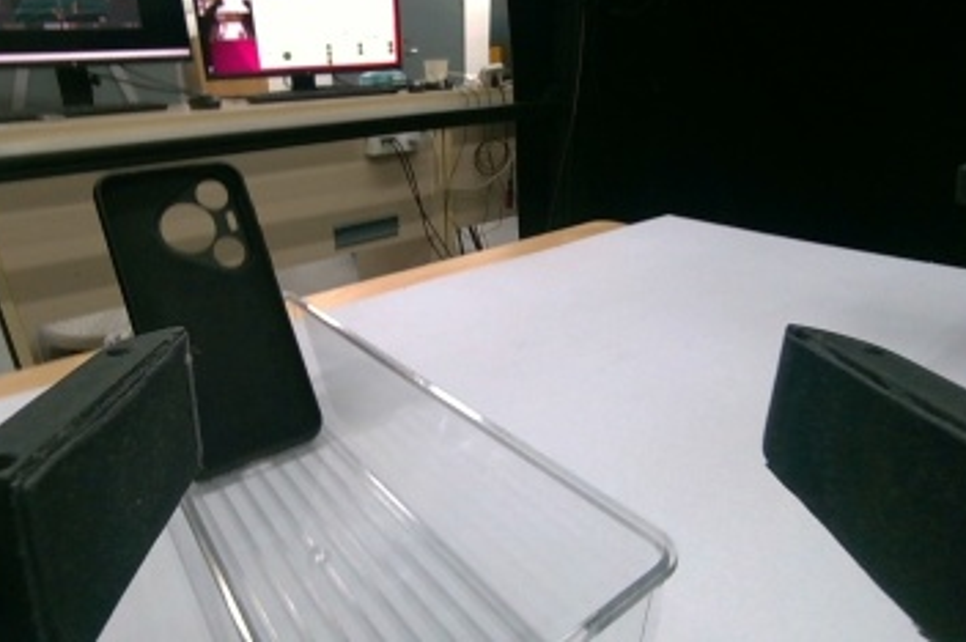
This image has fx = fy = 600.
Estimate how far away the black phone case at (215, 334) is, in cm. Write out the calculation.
Physical span ≈ 16.2 cm
Edges: (161, 172), (256, 456)
Apparent span = √((256 - 161)² + (456 - 172)²) = 299 px
Depth = focal length × physical span / apparent span = 600 × 16.2 / 299 = 32.5 cm
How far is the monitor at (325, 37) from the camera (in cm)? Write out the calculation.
Physical span ≈ 59.6 cm
Edges: (198, 37), (399, 37)
Apparent span = 399 - 198 = 201 px
Depth = focal length × physical span / apparent span = 600 × 59.6 / 201 = 177.9 cm
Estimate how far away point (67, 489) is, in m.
0.061
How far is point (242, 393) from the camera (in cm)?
31.2
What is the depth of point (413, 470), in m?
0.264
